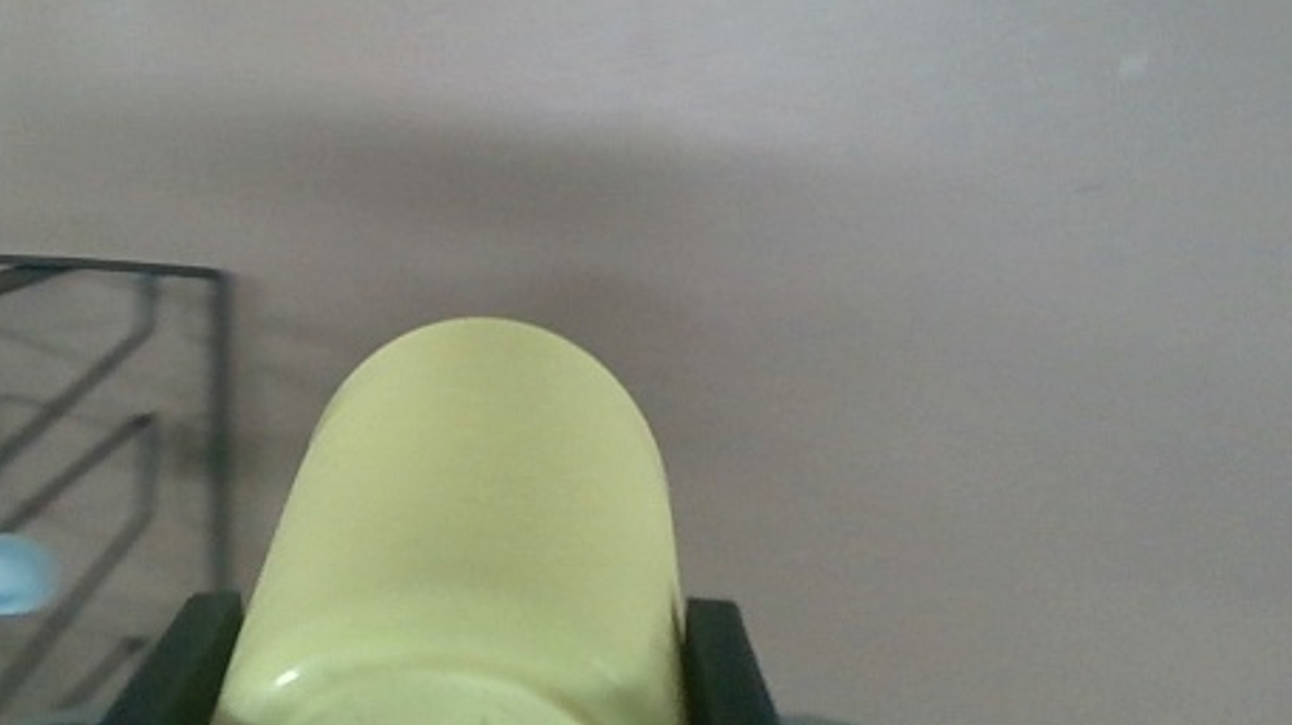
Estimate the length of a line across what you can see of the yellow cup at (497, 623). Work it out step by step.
Physical span ≈ 5.6 cm
Edge pixels: (247, 623), (678, 623)
Span in pixels = 678 - 247 = 431 px
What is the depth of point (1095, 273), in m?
0.376
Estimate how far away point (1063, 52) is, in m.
0.365
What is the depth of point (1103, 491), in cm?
38.7
